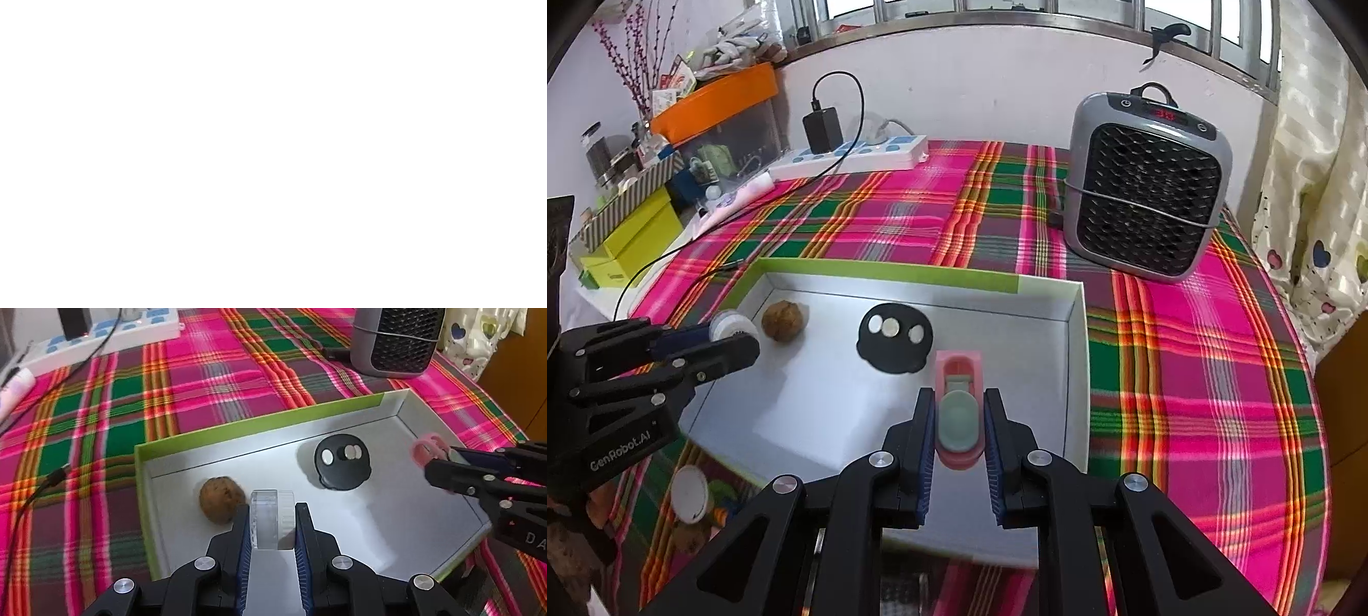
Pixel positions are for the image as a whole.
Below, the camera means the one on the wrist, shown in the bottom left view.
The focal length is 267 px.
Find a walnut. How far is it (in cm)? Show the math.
Pixel: (218, 499)
Opposite edges: (204, 515), (236, 483)
Apparent size = √((236 - 204)² + (515 - 483)²) = 45 px
Physical size ≈ 2.7 cm
Depth = focal length × physical size / apparent size = 267 × 2.7 / 45 = 16.0 cm
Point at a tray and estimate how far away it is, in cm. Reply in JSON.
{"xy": [363, 405], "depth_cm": 21.7}
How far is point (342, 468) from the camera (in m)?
0.183
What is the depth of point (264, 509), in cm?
10.4
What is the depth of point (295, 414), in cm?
19.4
